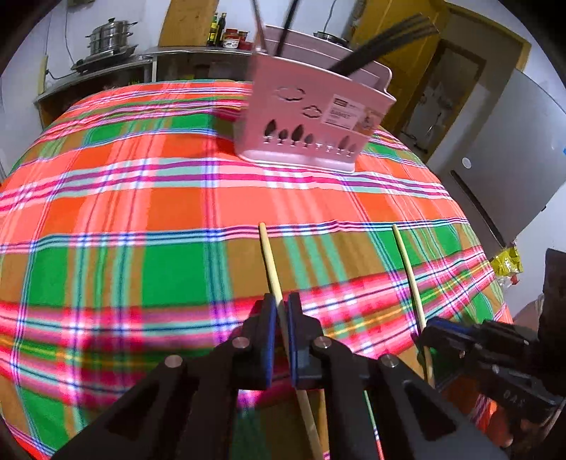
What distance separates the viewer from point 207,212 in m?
0.15

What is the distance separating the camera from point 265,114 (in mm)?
170

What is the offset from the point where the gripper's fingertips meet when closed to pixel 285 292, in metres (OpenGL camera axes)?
(0.004, 0.004, -0.005)

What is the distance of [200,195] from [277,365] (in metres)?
0.13

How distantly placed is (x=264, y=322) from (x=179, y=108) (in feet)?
0.97

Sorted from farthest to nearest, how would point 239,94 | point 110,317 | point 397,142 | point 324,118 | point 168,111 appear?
1. point 397,142
2. point 239,94
3. point 168,111
4. point 324,118
5. point 110,317

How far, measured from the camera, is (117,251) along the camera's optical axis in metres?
0.12

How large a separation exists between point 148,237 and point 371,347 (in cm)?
16.9

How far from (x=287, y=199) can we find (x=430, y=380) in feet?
0.64

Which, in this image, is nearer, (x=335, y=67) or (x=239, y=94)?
(x=335, y=67)

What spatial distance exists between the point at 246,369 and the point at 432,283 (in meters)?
0.20

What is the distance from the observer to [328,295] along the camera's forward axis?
0.466ft

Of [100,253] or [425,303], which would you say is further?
[425,303]

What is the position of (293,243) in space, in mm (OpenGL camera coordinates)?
(10, -1, -159)

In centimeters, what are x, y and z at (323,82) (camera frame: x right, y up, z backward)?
(3.7, 13.6, -14.6)

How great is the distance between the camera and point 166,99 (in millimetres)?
264

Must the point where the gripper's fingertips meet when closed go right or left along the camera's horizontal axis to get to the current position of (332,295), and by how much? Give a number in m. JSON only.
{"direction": "right", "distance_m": 0.036}

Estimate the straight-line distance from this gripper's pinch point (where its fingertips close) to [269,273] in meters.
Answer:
0.02

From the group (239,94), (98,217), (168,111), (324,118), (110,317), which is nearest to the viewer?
(110,317)

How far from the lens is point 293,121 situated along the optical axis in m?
0.18

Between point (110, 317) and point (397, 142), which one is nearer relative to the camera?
point (110, 317)

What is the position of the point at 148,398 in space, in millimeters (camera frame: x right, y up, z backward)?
(-42, -50, -46)

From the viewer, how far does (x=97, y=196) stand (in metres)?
0.13

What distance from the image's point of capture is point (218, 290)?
4.90 inches

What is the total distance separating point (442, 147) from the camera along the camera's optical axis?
203.8 cm

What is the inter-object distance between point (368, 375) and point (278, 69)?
0.659ft

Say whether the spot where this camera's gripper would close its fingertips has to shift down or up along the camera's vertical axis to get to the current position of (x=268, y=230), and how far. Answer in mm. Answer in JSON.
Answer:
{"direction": "up", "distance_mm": 44}
